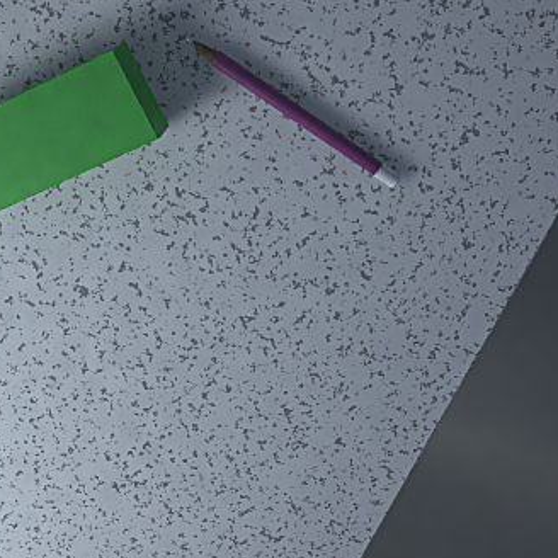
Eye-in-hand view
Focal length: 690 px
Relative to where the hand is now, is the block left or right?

Left, judging by the image.

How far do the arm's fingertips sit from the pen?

10.7 in in a straight line.

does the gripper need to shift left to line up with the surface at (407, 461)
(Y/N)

N

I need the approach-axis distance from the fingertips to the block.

About 9.9 in, forward only.

